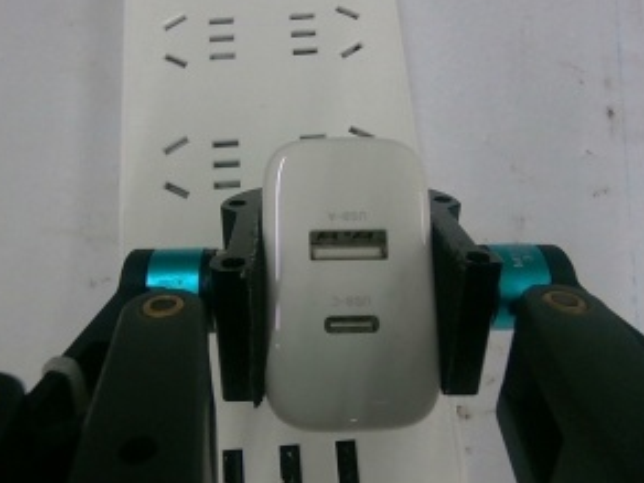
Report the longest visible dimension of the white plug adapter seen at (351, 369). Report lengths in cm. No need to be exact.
Somewhere around 6 cm.

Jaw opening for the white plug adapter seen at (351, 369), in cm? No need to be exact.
About 3 cm.

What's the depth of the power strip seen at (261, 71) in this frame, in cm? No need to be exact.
That's 14 cm.

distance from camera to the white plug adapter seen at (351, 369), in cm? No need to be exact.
It's roughly 9 cm from the lens.

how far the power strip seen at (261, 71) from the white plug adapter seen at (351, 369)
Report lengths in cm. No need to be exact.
About 10 cm, straight-line.

